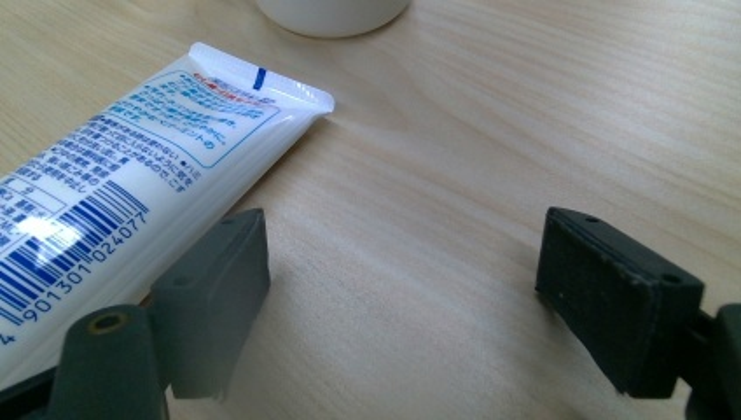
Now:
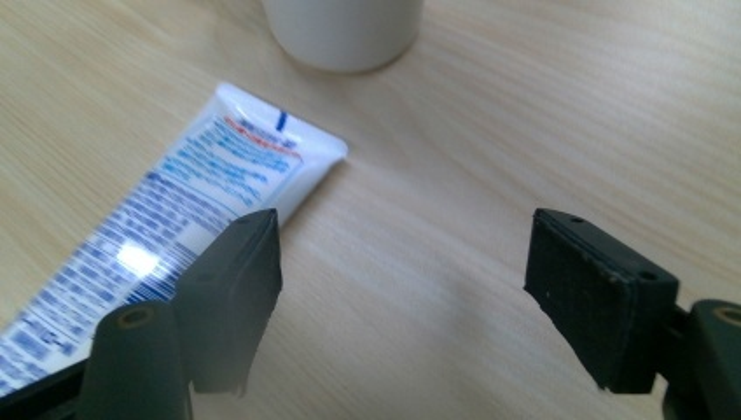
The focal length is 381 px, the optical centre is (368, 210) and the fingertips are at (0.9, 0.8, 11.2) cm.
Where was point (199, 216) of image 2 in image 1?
[144, 155]
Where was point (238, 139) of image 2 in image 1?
[207, 92]
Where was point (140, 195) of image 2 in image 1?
[74, 134]
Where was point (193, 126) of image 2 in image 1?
[154, 78]
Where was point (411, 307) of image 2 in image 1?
[411, 277]
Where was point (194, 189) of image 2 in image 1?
[143, 129]
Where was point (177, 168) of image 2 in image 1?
[126, 110]
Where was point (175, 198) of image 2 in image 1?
[117, 137]
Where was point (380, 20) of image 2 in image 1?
out of view
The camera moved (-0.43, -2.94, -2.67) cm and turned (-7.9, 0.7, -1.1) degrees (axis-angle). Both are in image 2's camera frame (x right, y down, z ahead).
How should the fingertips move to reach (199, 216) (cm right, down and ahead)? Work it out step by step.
Same point in image 1: (144, 155)
Lens distortion: small
Without the rotation = (144, 155) rotated by (7.9, -0.7, 1.1) degrees = (132, 95)
Shift in y = 95 - 216 = -121 px
Pixels from centre = 95 - 210 = -115 px
Depth = (focal length * move down - pixels from centre * move ahead) / shift = (381 * (-2.94) - (-115) * (-2.67)) / (-121) = (-1120.14 - 307.05) / (-121) = -1427.19 / (-121) = 11.8 cm
Right of the camera = (x - centre x) * depth / focal length = (199 - 368) * 11.8 / 381 = -5.2 cm
Down from the camera = (y - centre y) * depth / focal length = (216 - 210) * 11.8 / 381 = 0.2 cm
Offset = (right, down, depth) - fingertips = (-5.2, 0.2, 11.8) - (0.9, 0.8, 11.2) = (-6.1, -0.6, 0.6) cm
Between the fingers? no
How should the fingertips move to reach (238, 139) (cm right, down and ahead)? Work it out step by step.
Same point in image 1: (207, 92)
Lens distortion: small
Without the rotation = (207, 92) rotated by (7.9, -0.7, 1.1) degrees = (195, 27)
Shift in y = 27 - 139 = -112 px
Pixels from centre = 27 - 210 = -183 px
Depth = (focal length * move down - pixels from centre * move ahead) / shift = (381 * (-2.94) - (-183) * (-2.67)) / (-112) = (-1120.14 - 488.61) / (-112) = -1608.75 / (-112) = 14.4 cm
Right of the camera = (x - centre x) * depth / focal length = (238 - 368) * 14.4 / 381 = -4.9 cm
Down from the camera = (y - centre y) * depth / focal length = (139 - 210) * 14.4 / 381 = -2.7 cm
Offset = (right, down, depth) - fingertips = (-4.9, -2.7, 14.4) - (0.9, 0.8, 11.2) = (-5.8, -3.5, 3.2) cm
Between the fingers? no
